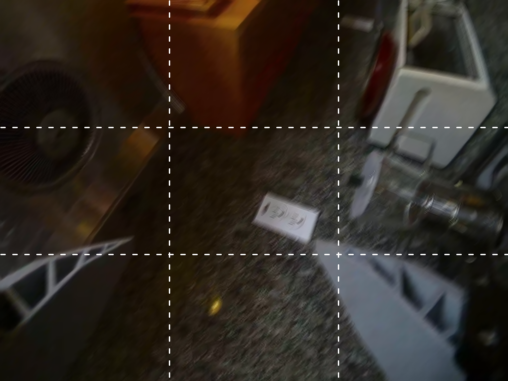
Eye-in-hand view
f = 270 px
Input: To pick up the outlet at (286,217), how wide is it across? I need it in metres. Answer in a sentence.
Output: From the image, the width of the outlet at (286,217) is estimated at 0.066 meters.
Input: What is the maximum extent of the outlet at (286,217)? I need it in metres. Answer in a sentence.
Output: The real-world length of the outlet at (286,217) comes to approximately 0.114 meters.
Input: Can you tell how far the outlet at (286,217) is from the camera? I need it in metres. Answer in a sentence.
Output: The range from the camera to the outlet at (286,217) is 0.533 meters.
